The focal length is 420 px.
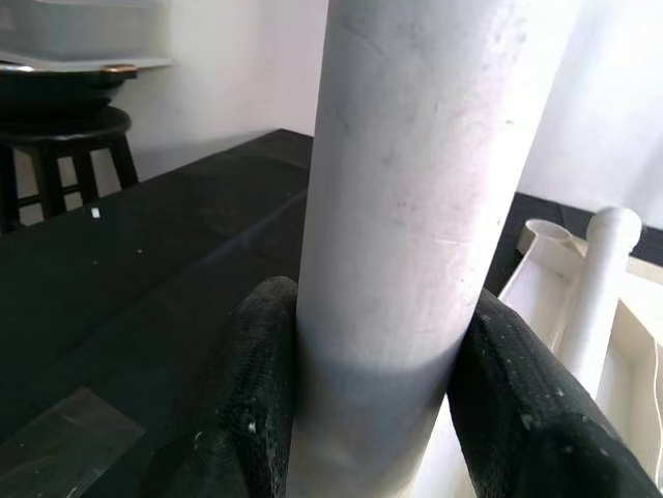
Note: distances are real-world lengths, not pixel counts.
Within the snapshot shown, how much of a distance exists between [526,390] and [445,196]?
31 millimetres

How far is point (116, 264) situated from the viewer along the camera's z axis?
1.246 feet

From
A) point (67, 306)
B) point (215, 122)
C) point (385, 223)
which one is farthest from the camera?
point (215, 122)

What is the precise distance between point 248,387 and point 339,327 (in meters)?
0.017

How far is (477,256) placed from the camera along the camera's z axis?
64 mm

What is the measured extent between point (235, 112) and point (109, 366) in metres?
0.632

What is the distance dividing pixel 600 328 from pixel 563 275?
0.145 m

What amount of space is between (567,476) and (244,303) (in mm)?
57

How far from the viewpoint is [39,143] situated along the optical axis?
30.45 inches

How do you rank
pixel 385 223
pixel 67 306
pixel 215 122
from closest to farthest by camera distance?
pixel 385 223
pixel 67 306
pixel 215 122

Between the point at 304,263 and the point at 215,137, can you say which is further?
the point at 215,137

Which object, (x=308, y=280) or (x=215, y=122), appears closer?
(x=308, y=280)

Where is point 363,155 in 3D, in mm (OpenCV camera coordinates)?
(4, -12, 59)

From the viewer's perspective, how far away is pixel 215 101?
2.679ft

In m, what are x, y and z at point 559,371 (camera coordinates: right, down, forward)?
(0.035, 0.019, 0.064)

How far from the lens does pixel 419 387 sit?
7.3cm

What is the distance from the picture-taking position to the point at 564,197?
678mm

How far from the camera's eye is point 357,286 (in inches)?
2.56

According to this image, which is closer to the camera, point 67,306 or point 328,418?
point 328,418

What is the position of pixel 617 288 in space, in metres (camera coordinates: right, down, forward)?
(0.237, 0.037, 0.347)

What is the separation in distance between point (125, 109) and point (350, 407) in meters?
0.982

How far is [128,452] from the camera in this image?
9.11 inches

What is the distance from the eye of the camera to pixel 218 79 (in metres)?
0.801
